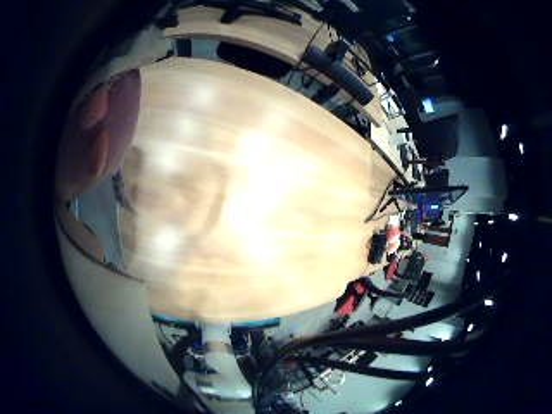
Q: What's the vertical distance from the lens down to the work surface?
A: ~304 millimeters
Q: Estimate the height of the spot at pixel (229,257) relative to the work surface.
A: ~0 millimeters
